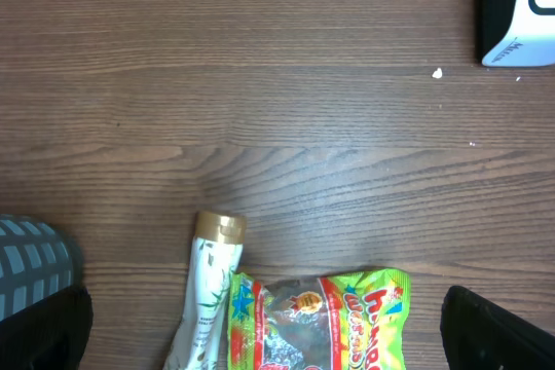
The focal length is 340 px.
Relative to the camera, the gold cap at (221, 226) sits at a depth of 303 millimeters.
The gold cap at (221, 226) is approximately 27 millimeters in width.
The segment joining the packet at (317, 323) and the gold cap at (221, 226) has a length of 125 millimeters.
